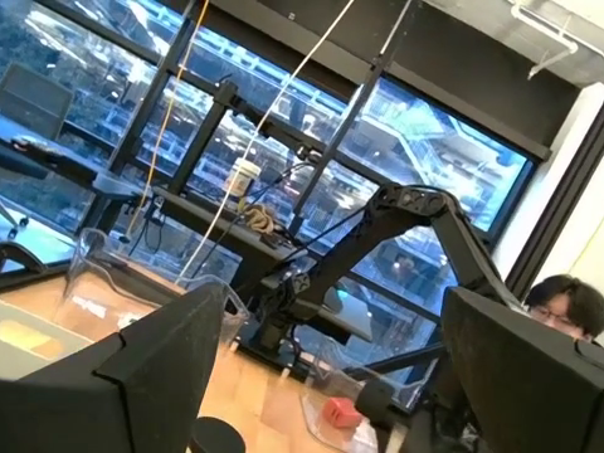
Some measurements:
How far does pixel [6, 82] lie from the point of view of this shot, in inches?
around 117.4 inches

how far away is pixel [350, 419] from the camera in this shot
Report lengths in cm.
around 67.4 centimetres

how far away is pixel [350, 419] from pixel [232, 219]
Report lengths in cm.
around 78.6 centimetres

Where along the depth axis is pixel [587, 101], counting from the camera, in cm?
around 315.5 centimetres

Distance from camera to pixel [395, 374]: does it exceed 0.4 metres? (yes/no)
yes

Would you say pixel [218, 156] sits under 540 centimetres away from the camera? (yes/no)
yes

